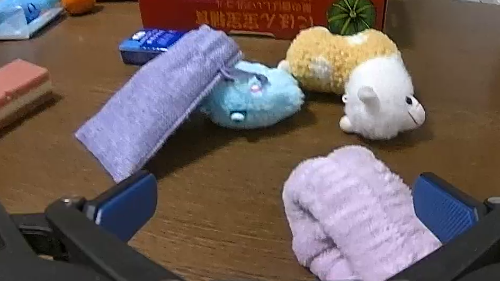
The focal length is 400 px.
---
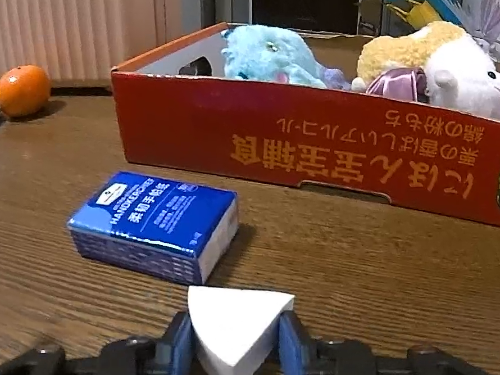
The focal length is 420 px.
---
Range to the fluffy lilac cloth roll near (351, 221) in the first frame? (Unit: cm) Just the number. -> 17.9
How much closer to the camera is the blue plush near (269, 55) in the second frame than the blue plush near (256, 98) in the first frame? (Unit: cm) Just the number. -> 5.0
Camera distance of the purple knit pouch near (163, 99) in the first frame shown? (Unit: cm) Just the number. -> 27.9
